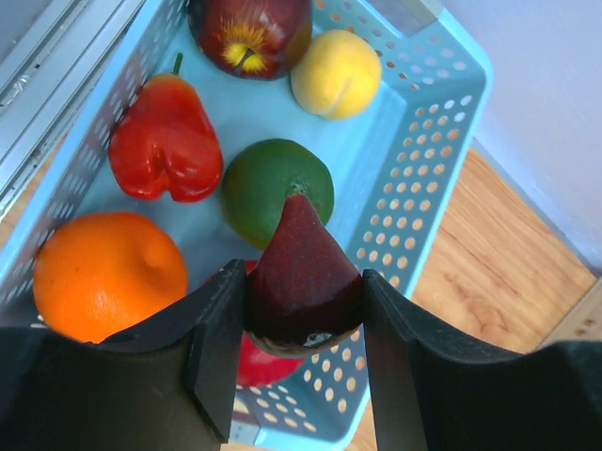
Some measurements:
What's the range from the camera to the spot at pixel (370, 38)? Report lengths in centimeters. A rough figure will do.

28 cm

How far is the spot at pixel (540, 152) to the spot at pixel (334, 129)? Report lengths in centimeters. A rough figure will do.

23 cm

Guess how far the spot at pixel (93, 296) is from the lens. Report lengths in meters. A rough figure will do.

0.17 m

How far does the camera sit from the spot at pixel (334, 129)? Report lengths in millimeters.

303 mm

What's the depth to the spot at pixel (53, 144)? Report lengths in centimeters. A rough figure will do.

23 cm

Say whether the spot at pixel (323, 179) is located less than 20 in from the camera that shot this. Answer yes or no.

yes

